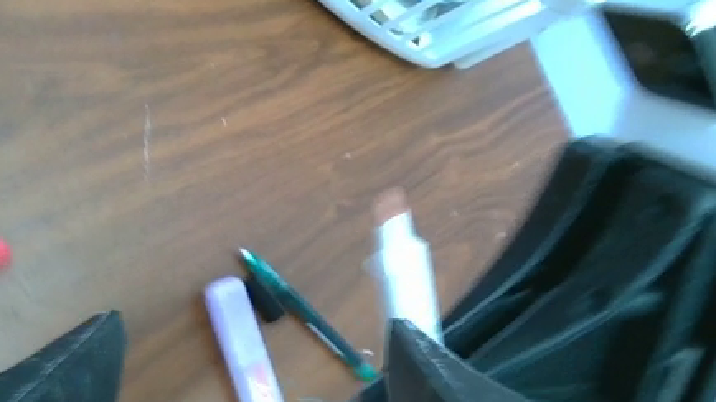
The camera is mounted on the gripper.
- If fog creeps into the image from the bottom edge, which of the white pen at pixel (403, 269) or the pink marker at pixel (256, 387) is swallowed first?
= the pink marker
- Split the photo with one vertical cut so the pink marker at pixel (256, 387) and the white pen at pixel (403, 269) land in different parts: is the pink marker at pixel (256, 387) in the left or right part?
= left
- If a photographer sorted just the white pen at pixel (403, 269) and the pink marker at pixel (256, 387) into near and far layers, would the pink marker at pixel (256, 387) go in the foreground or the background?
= the background
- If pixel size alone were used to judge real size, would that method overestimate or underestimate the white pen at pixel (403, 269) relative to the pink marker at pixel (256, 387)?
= overestimate
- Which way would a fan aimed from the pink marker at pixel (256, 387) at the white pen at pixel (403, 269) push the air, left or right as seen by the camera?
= right
